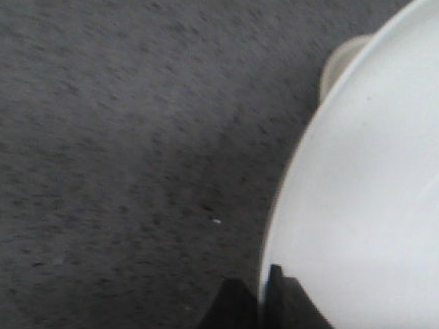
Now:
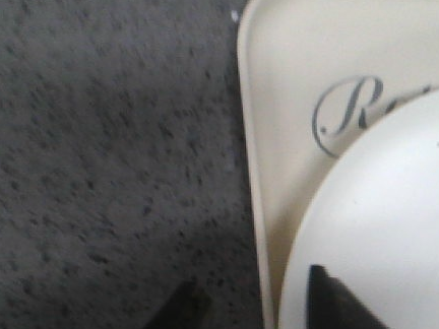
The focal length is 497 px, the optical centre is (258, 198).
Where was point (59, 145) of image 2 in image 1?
[188, 128]
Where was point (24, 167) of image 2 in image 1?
[164, 139]
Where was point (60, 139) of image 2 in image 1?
[189, 124]
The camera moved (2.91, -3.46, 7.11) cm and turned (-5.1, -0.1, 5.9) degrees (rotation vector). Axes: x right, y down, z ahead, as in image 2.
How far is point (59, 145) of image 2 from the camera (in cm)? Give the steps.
Same point in image 1: (188, 128)
Lens distortion: small
Corrected for the turn = (188, 128) rotated by (5.1, 0.1, -5.9) degrees = (179, 90)
Disparity in x = 179 - 59 = 120 px
Pixels from centre = 179 - 258 = -79 px
Depth = (focal length * move right - pixels from centre * move ahead) / disparity = (497 * 2.91 - (-79) * 7.11) / 120 = (1446.27 - (-561.69)) / 120 = 2007.96 / 120 = 16.7 cm
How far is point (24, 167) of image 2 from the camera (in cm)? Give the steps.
Same point in image 1: (164, 139)
Lens distortion: small
Corrected for the turn = (164, 139) rotated by (5.1, 0.1, -5.9) degrees = (156, 104)
Disparity in x = 156 - 24 = 132 px
Pixels from centre = 156 - 258 = -102 px
Depth = (focal length * move right - pixels from centre * move ahead) / disparity = (497 * 2.91 - (-102) * 7.11) / 132 = (1446.27 - (-725.22)) / 132 = 2171.49 / 132 = 16.5 cm
